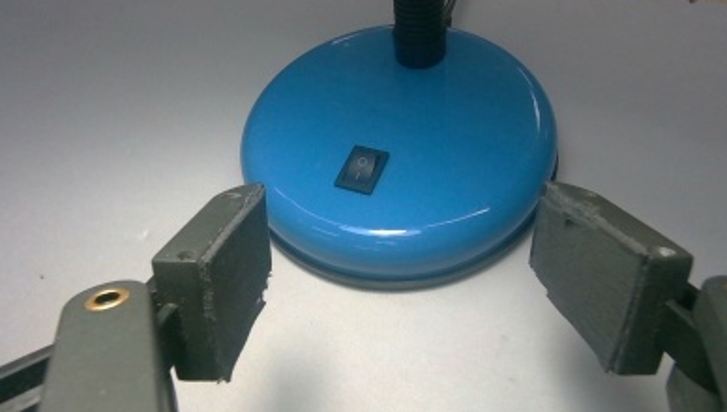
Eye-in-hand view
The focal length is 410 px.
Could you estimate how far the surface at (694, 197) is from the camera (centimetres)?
about 16.4 centimetres
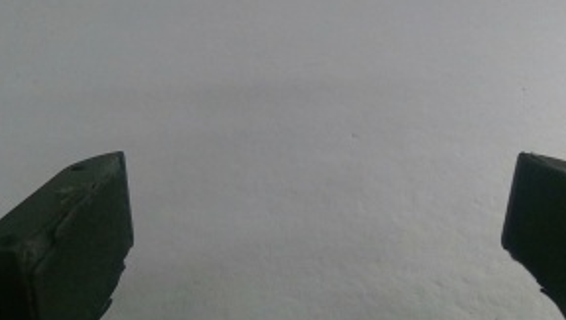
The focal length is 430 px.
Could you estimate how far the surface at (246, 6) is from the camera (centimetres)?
about 17.5 centimetres
